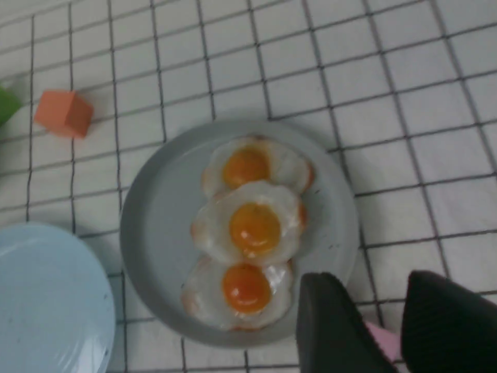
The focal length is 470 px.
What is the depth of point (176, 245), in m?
0.382
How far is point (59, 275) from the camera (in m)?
0.413
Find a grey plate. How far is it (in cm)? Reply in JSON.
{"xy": [166, 198], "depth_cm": 39.7}
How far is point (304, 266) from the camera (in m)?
0.341
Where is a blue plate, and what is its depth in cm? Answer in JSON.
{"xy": [24, 316], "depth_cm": 41.3}
